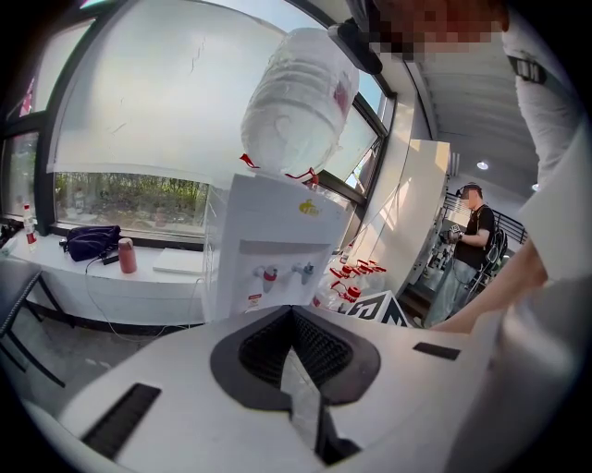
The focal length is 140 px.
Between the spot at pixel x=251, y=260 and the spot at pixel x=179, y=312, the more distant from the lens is the spot at pixel x=179, y=312.
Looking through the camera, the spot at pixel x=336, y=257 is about one hundred thirty-nine centimetres away.
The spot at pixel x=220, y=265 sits twenty-one centimetres from the camera.
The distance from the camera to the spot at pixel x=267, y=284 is twenty-six centimetres.
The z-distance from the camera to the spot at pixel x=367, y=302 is sixteen centimetres.
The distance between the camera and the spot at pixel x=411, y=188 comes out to one hundred eight centimetres.
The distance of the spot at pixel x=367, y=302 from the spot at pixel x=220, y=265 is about twenty-two centimetres.
